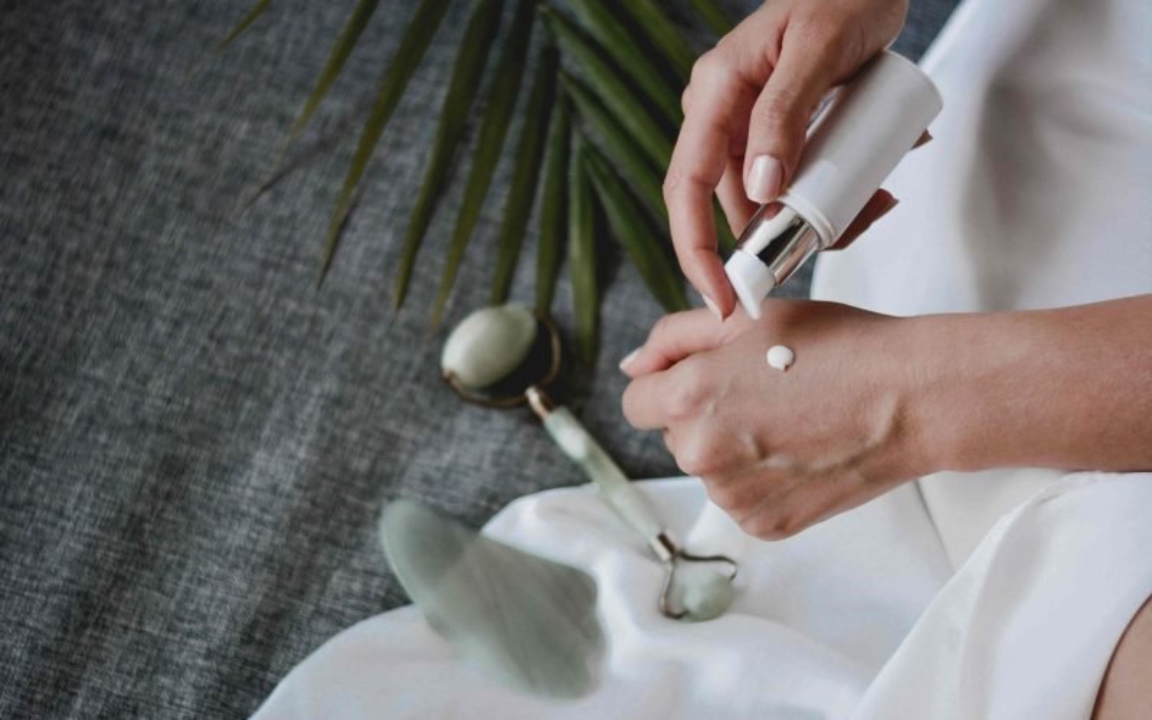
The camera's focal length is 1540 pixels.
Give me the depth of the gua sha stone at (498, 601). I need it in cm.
48.5 cm
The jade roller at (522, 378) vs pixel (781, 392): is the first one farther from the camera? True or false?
True
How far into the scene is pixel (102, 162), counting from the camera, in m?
0.552 m
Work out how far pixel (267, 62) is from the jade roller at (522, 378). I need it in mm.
157 mm
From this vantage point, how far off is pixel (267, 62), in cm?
57.3 cm
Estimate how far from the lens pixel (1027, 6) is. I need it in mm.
467 mm
